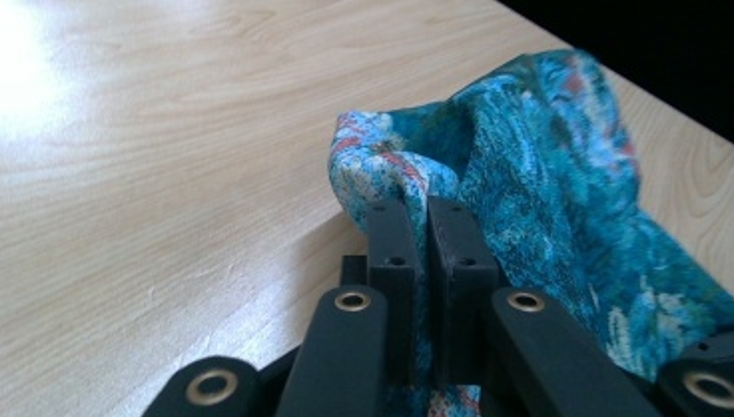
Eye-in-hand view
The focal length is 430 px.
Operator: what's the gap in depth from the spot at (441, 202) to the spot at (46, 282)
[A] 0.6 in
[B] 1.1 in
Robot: [B] 1.1 in
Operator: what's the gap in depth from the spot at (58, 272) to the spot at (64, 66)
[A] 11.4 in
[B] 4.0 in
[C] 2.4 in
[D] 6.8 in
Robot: [C] 2.4 in
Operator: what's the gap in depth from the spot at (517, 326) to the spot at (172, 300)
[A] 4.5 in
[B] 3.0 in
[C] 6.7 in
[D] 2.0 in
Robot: [B] 3.0 in
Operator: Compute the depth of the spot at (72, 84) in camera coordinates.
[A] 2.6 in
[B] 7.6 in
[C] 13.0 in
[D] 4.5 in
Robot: [B] 7.6 in
